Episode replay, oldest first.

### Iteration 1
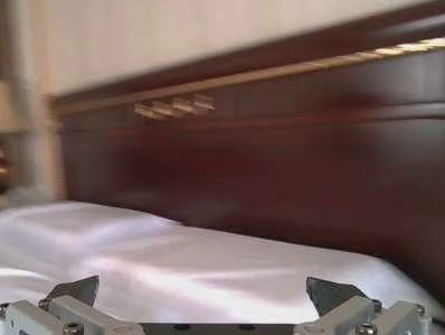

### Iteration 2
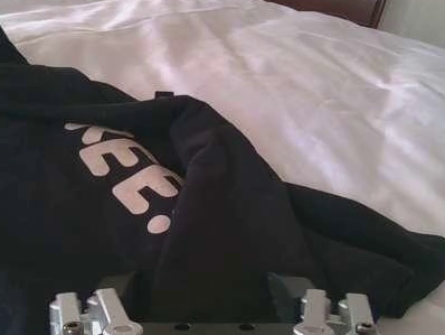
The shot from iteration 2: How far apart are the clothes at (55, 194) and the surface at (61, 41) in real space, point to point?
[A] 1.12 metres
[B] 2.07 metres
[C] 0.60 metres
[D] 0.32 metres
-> D
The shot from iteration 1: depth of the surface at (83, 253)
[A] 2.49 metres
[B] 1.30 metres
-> B
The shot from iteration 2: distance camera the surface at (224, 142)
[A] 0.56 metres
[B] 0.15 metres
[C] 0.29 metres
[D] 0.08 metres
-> C
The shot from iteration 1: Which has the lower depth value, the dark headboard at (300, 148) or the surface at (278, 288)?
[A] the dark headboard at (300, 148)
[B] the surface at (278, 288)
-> B
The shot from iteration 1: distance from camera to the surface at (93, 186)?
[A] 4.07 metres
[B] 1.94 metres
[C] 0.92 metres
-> B
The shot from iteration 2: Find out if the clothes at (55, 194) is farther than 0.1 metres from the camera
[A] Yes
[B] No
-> A
